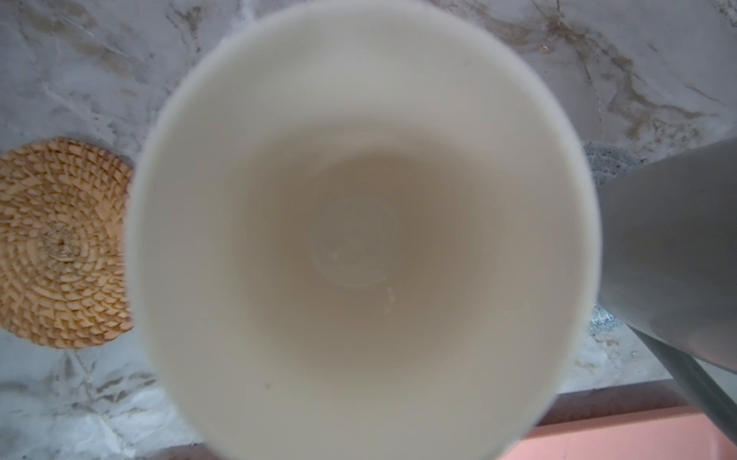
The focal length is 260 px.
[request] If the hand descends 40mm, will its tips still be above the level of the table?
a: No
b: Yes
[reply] b
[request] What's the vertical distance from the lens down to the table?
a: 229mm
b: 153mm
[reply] b
